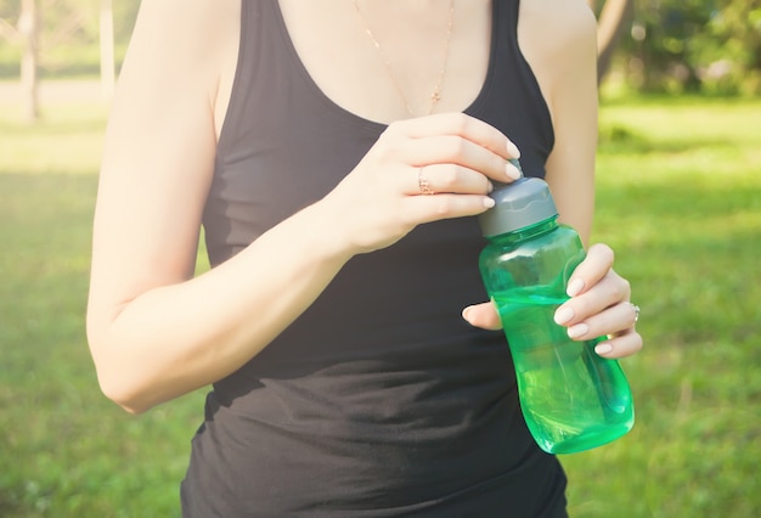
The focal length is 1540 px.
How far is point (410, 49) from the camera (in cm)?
122.0
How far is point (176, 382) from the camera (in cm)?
113.5
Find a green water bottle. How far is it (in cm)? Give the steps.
Position in the image: (533, 333)
Opposite edges: (506, 185), (586, 448)
Size in pixels = sqrt((586 - 506)^2 + (448 - 185)^2) = 275 px
Real size ≈ 20.6 cm
Distance from the camera = focal length * real size / size in pixels = 1540 * 20.6 / 275 = 115.4 cm
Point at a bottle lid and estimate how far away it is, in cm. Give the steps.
Position in the image: (518, 206)
Opposite edges: (480, 224), (548, 190)
Size in pixels = sqrt((548 - 480)^2 + (224 - 190)^2) = 76 px
Real size ≈ 5.2 cm
Distance from the camera = focal length * real size / size in pixels = 1540 * 5.2 / 76 = 105.4 cm
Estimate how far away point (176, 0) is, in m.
1.115
